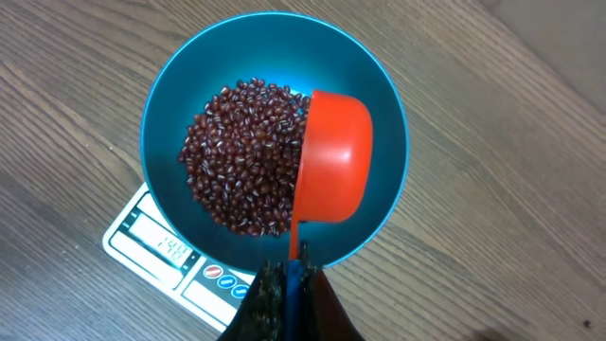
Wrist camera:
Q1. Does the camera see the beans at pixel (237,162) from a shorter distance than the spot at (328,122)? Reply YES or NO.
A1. NO.

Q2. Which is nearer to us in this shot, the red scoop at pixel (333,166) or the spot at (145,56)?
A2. red scoop at pixel (333,166)

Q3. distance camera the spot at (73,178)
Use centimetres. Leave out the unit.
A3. 26.2

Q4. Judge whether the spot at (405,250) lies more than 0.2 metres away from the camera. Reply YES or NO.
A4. YES.

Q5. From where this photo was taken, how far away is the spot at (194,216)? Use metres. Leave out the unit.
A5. 0.208

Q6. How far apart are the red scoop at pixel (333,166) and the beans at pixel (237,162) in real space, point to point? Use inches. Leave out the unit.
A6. 4.5

